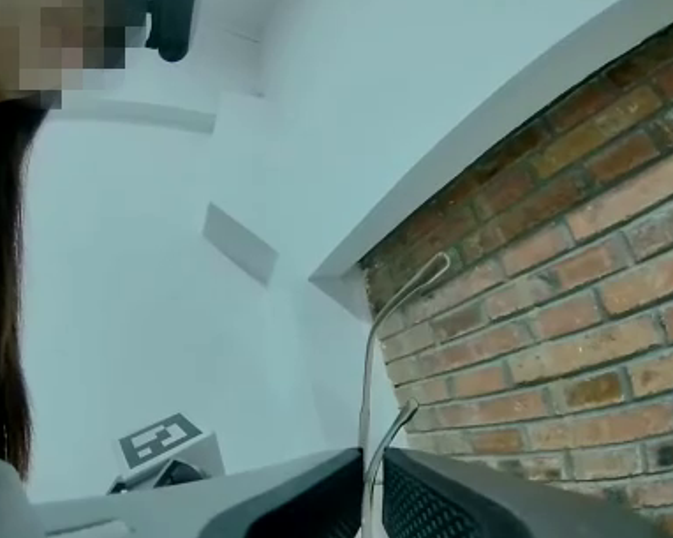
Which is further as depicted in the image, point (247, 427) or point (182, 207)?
point (182, 207)

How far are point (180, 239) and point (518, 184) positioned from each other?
74.0 centimetres

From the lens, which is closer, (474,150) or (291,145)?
(474,150)

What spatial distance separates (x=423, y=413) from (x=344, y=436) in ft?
0.62

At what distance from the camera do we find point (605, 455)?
0.653 ft

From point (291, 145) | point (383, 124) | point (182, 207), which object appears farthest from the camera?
point (291, 145)

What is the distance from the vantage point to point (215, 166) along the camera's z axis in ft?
2.58

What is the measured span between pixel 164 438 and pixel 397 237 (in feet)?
1.92

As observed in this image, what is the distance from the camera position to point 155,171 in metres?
0.71

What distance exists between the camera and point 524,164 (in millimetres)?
382

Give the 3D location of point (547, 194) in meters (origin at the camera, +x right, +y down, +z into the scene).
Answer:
(0.326, -0.134, 0.347)

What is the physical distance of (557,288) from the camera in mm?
318

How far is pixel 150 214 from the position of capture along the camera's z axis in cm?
64.8

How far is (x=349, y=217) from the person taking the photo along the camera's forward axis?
1.699 ft

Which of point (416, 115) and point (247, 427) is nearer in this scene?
point (416, 115)

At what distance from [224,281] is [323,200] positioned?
0.30 meters

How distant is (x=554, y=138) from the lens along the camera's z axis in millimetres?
339

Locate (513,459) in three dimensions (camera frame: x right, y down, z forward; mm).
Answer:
(301, 320, 316)

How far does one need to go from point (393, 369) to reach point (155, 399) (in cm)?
53.6

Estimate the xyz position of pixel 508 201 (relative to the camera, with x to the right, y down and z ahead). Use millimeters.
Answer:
(289, -127, 403)

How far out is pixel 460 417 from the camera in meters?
0.43

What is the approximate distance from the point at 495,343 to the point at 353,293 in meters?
0.40

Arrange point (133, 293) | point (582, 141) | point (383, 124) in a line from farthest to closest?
1. point (133, 293)
2. point (383, 124)
3. point (582, 141)
